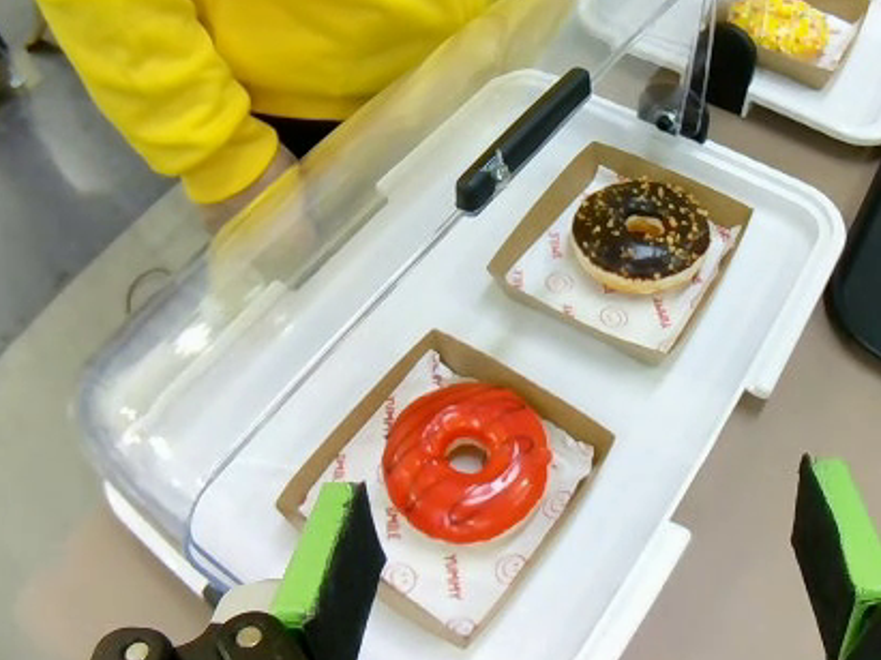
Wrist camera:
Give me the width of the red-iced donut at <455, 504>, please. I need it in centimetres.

8.8 centimetres.

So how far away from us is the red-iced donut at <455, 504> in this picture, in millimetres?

384 millimetres.

